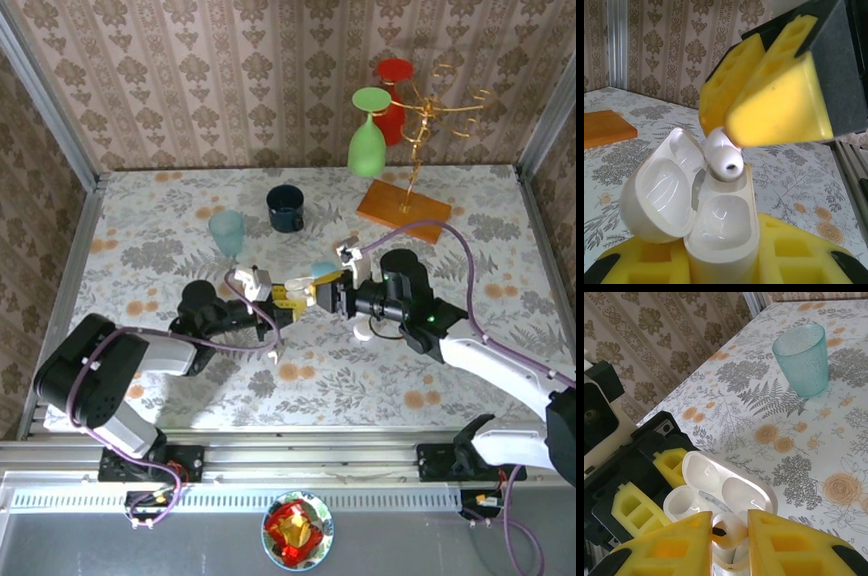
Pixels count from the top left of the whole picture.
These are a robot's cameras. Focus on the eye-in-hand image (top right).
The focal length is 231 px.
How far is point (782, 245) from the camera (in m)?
0.07
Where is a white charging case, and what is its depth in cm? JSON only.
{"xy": [722, 236], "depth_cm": 6.4}
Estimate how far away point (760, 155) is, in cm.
51.8
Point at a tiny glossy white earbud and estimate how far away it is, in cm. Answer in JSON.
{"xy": [724, 155], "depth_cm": 8.4}
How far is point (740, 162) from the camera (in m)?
0.09
